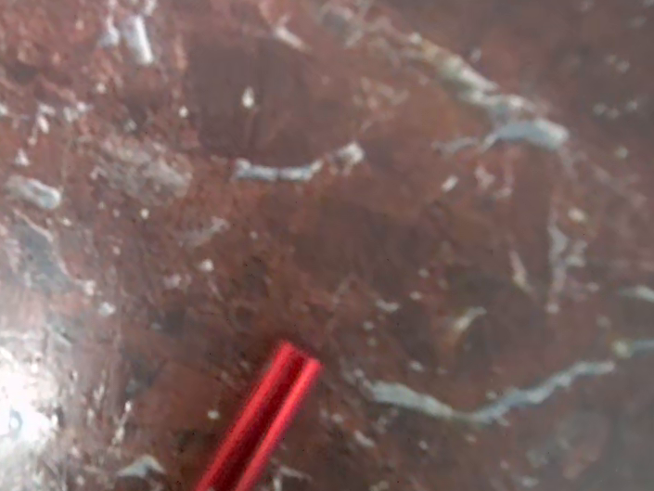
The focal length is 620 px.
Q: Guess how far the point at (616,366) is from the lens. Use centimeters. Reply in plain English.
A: I'd estimate 9.6 centimetres.
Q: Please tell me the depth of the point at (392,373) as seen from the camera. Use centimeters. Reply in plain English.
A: Maybe 9.2 centimetres.
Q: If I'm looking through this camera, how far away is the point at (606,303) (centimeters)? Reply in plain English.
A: I'd estimate 9.5 centimetres.
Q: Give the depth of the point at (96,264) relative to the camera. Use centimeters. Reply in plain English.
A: The camera is 8.3 centimetres from the point at (96,264).
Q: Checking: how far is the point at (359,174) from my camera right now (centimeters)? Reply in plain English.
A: Roughly 8.7 centimetres from the viewpoint.
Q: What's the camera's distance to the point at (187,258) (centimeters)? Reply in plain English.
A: It's 8.5 centimetres away.
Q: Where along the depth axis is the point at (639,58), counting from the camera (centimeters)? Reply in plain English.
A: 9.0 centimetres from the camera.
